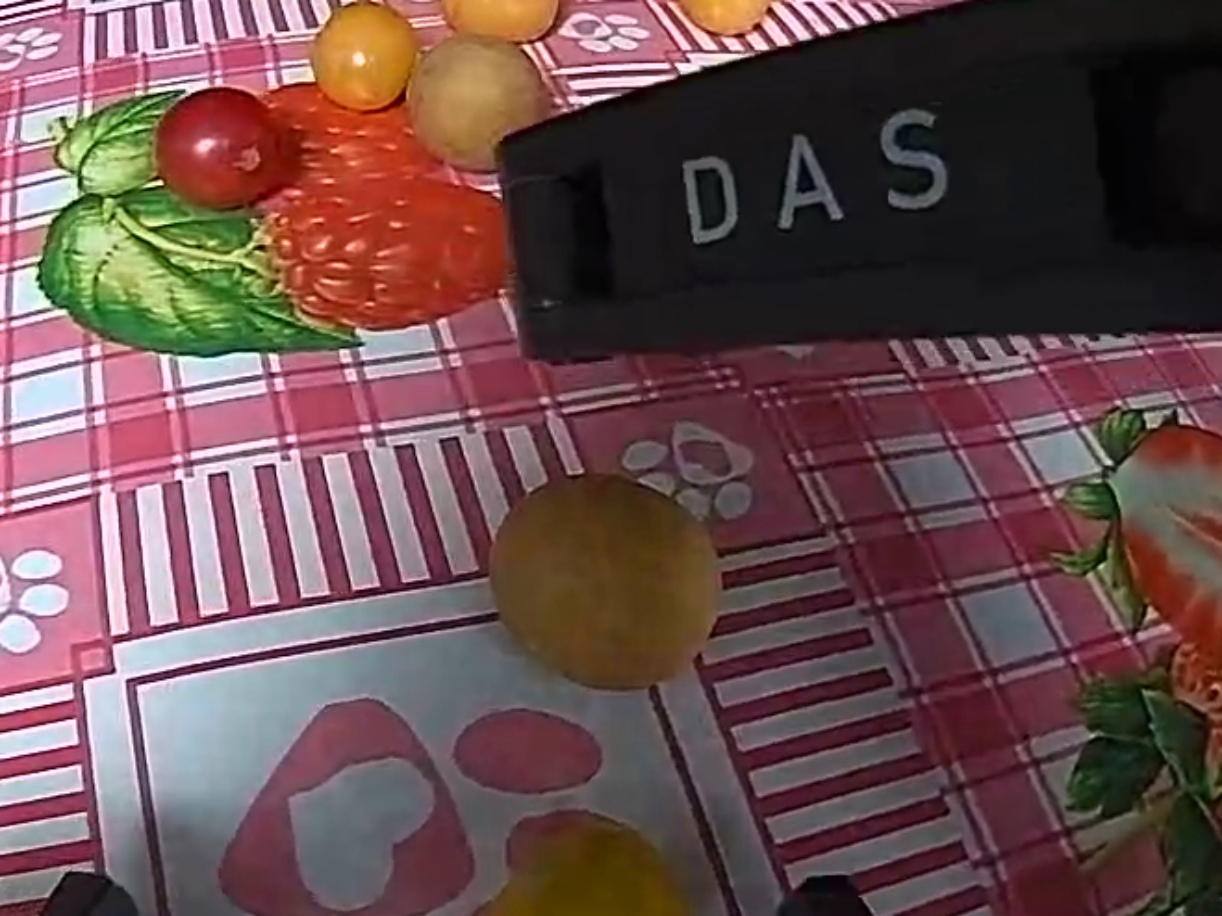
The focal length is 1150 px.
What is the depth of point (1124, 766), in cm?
13.7
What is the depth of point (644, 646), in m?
0.129
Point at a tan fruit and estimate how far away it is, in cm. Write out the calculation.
Location: (603, 568)
Opposite edges: (498, 529), (707, 633)
Apparent span = √((707 - 498)² + (633 - 529)²) = 233 px
Physical span ≈ 2.7 cm
Distance from the camera = focal length × physical span / apparent span = 1150 × 2.7 / 233 = 13.3 cm
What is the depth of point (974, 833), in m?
0.132
